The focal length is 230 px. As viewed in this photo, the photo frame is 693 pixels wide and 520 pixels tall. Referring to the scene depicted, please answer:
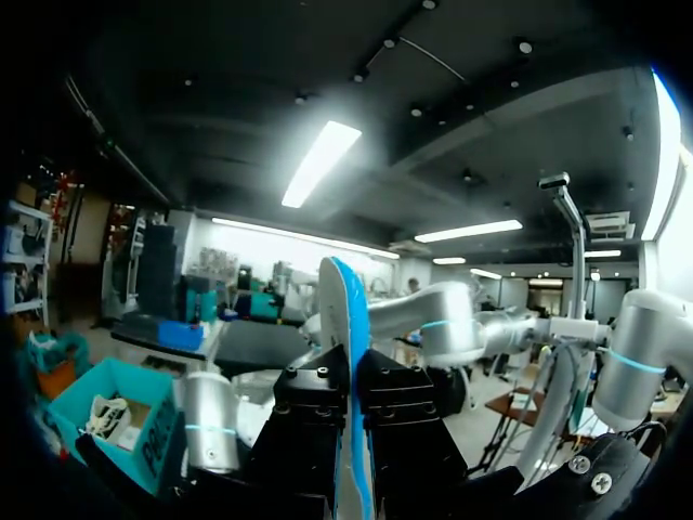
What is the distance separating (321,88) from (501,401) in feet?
9.293

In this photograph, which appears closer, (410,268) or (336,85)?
(336,85)

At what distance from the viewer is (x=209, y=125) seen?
2.102 m

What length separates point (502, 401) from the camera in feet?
3.029

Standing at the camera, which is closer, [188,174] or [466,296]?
[466,296]

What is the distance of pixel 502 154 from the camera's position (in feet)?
6.774

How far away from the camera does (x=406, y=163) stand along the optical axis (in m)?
2.431

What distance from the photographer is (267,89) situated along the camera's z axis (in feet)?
5.513

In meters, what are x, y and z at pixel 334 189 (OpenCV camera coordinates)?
(-0.301, -1.265, 3.611)

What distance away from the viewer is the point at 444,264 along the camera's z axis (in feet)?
18.113

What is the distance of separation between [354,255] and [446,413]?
391.7 centimetres

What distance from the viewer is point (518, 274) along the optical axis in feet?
15.113

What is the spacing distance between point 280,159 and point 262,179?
29.87 inches

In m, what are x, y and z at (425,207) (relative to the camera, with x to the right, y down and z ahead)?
(1.303, -1.053, 3.882)

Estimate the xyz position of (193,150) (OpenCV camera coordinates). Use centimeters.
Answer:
(-248.8, -181.5, 259.4)

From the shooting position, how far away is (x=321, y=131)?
162.9 centimetres

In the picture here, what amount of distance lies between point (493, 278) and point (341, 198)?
4.094 meters

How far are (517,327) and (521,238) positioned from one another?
5034 millimetres

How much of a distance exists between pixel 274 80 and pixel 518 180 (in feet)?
10.637

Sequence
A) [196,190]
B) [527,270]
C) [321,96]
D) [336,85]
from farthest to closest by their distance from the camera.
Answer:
1. [527,270]
2. [196,190]
3. [321,96]
4. [336,85]

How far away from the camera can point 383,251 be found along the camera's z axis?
5.285 meters

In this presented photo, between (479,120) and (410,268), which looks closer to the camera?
(479,120)

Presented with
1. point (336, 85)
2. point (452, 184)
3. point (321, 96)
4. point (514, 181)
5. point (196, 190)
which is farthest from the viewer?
point (196, 190)
